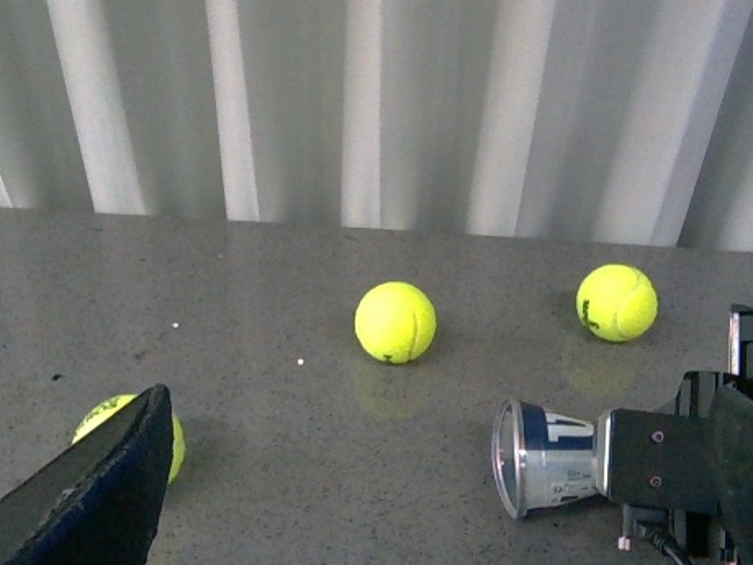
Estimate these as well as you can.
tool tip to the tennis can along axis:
202 millimeters
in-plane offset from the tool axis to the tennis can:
95 millimeters right, 214 millimeters down
